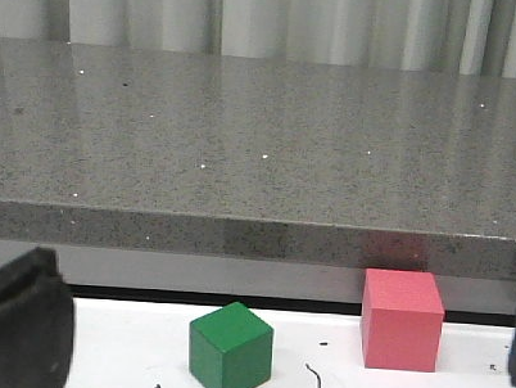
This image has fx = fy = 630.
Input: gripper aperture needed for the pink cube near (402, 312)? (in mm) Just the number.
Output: 65
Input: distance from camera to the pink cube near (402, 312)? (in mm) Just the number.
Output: 507
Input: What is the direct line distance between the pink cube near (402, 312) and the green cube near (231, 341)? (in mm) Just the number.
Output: 138
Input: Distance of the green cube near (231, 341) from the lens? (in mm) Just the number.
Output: 475
